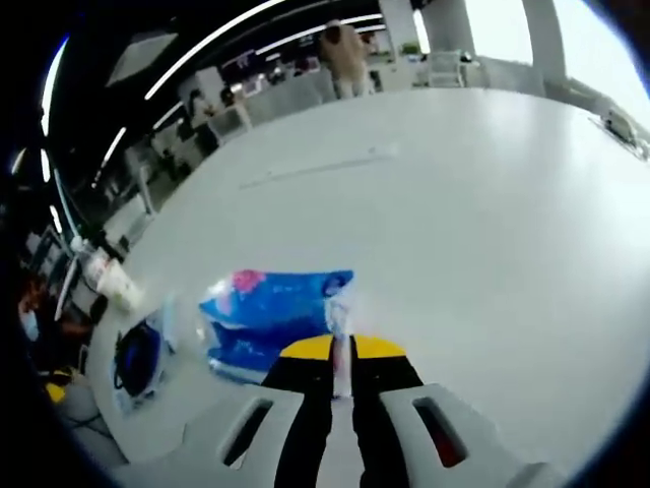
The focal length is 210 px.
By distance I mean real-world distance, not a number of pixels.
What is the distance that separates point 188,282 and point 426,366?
0.302 metres

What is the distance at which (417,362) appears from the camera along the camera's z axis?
0.122 m

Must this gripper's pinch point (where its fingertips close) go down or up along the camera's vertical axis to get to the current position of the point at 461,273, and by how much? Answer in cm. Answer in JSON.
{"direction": "up", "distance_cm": 2.6}

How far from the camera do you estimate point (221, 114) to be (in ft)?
6.327

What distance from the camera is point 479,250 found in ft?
0.534

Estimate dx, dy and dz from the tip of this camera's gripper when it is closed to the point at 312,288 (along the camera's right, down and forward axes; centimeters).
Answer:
(-3.0, -1.4, 5.0)

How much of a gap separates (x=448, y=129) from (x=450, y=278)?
13.04 inches

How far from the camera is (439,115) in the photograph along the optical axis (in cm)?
40.1

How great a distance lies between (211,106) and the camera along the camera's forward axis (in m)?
2.462

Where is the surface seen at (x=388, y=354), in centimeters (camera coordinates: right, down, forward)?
(2.4, 5.1, 8.4)

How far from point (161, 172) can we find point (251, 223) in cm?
458.8

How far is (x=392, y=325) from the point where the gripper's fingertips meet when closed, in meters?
0.038

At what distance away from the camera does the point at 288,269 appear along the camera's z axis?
215 mm

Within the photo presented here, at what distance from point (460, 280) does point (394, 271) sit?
5.8 cm

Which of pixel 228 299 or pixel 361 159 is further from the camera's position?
pixel 361 159

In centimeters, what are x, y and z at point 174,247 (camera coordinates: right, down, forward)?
(-31.4, 1.7, 33.8)

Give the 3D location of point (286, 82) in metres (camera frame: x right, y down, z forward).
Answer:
(-0.223, -0.731, 0.803)

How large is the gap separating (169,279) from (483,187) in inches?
18.71

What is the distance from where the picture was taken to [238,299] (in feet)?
0.573

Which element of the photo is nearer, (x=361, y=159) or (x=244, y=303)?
(x=244, y=303)

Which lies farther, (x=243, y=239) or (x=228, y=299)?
(x=243, y=239)

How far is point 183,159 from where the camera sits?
10.332 ft

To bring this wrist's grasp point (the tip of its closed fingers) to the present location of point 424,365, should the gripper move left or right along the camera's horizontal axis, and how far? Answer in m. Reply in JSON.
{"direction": "right", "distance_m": 0.050}

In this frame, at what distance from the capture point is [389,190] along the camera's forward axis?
25.6cm

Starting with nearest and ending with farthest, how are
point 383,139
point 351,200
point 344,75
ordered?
point 351,200
point 383,139
point 344,75

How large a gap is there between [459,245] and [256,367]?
0.204 m

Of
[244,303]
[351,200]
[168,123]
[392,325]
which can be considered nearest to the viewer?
[392,325]
